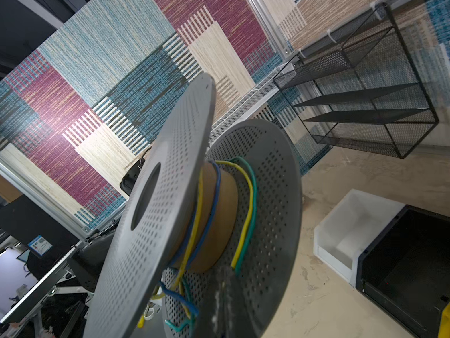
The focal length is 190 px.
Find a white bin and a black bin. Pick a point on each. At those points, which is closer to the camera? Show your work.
White bin: at (362, 214), depth: about 50.5 cm
Black bin: at (429, 249), depth: about 37.3 cm
Comparison: 37.3 < 50.5
Answer: black bin
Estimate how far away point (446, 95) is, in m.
0.444
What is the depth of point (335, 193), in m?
0.634
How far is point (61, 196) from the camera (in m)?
0.724
